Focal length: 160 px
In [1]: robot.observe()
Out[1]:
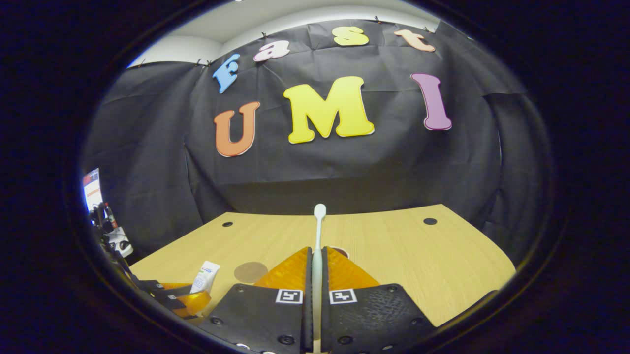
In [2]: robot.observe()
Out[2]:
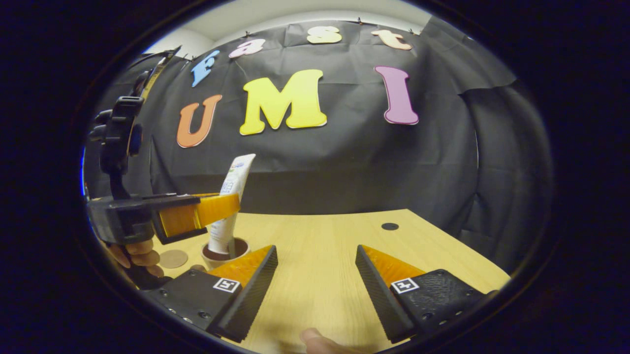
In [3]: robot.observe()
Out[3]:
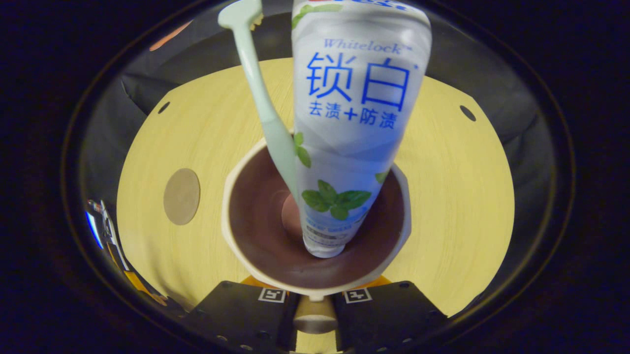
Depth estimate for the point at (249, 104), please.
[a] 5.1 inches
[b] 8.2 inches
[b]
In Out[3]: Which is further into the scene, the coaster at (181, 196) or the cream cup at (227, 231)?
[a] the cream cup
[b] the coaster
[b]
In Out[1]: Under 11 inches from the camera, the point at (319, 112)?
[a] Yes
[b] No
[b]
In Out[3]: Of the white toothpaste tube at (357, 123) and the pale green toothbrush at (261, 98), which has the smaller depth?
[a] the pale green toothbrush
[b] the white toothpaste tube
[b]
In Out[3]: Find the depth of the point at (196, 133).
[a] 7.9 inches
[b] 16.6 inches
[a]
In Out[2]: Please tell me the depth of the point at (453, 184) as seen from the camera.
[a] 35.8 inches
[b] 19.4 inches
[b]
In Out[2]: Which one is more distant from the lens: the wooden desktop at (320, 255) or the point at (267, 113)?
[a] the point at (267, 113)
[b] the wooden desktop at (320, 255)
[a]
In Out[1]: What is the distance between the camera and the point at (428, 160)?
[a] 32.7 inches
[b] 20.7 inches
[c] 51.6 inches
[b]
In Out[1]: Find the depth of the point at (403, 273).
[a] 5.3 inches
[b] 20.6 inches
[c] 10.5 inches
[c]
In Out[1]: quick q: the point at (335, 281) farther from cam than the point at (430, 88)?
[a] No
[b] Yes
[a]
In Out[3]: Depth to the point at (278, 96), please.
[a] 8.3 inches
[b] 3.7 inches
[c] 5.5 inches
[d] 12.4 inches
[a]
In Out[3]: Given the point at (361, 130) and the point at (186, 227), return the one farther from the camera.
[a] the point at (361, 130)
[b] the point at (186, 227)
[b]
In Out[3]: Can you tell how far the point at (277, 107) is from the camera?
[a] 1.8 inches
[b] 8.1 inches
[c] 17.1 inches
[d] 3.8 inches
[b]
